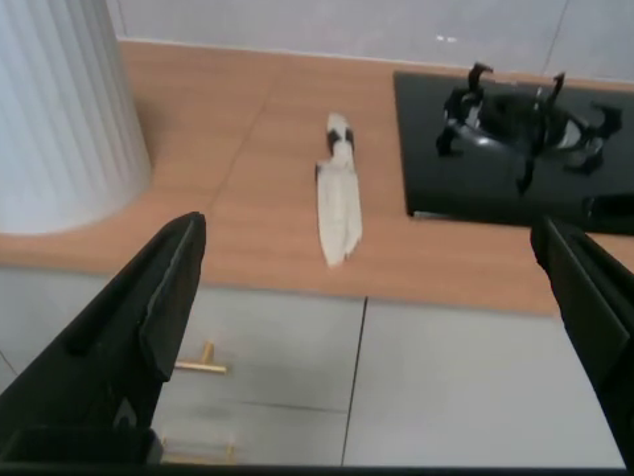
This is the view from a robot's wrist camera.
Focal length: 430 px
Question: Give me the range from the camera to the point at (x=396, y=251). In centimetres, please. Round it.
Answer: 39 cm

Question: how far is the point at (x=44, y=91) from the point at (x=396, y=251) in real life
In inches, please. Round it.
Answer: 12 in

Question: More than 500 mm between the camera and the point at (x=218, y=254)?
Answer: No

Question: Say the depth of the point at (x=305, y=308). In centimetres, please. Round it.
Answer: 42 cm

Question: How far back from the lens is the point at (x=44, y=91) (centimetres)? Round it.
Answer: 32 cm

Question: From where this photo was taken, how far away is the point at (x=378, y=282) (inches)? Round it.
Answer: 15 in

